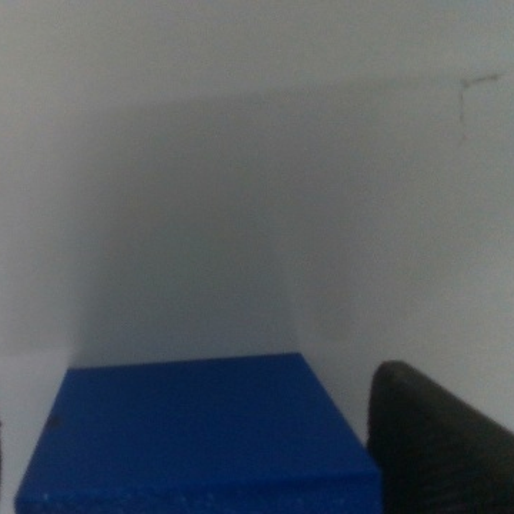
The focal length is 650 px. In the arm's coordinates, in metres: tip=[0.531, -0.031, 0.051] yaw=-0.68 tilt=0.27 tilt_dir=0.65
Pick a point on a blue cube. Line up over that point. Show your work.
Blue cube: pixel (196, 434)
Spot straight below the gripper: (185, 414)
Gap right in the image ≈ 0.002 m
Gap up in the image ≈ -0.002 m
Image right, in the arm's axes = (cos(yaw), sin(yaw)) = (cos(-0.68), sin(-0.68)) = (0.778, -0.629)
Image up, in the arm's axes = (-sin(yaw), cos(yaw)) = (0.629, 0.778)
Move = gap right × image right + gap up × image up = 0.002 × (0.778, -0.629) + (-0.002) × (0.629, 0.778) = (0.000, -0.003) m
Goal = tip + move = (0.531, -0.031) + (0.000, -0.003) = (0.531, -0.034) m
Length of the move = √(0.000² + (-0.003)²) = 0.003 m
Lined up to begin with (within 0.02 m)? 0.003 < 0.02, so yes
